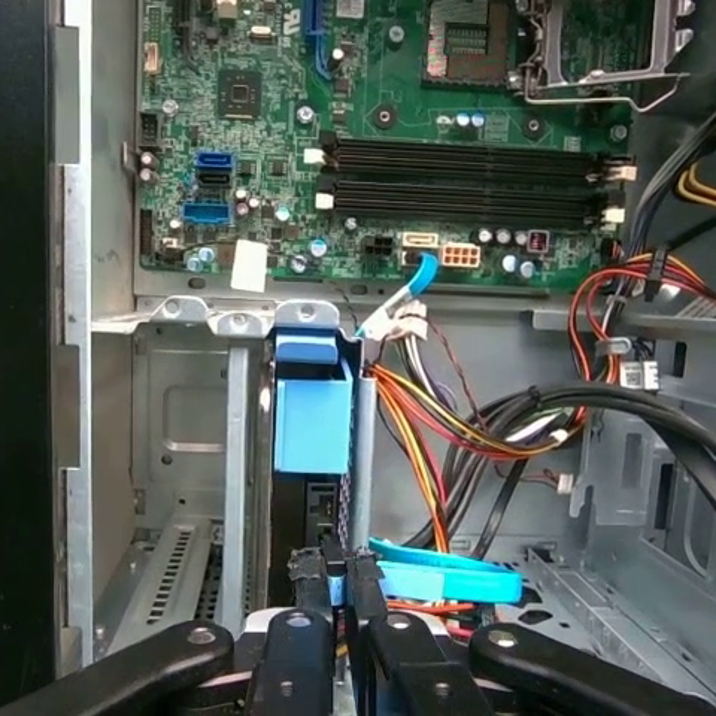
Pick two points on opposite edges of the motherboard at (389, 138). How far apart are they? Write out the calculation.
Physical size ≈ 24.2 cm
Opposite edges: (139, 128), (626, 149)
Apparent size = sqrt((626 - 139)^2 + (149 - 128)^2) = 487 px
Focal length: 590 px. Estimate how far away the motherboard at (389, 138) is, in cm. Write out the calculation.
Depth = focal length * physical size / apparent size = 590 * 24.2 / 487 = 29.3 cm
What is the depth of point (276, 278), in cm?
30.0
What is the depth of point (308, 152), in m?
0.271
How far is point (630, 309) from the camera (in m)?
0.288
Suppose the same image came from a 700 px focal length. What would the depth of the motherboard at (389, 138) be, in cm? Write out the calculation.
Depth = focal length * physical size / apparent size = 700 * 24.2 / 487 = 34.8 cm
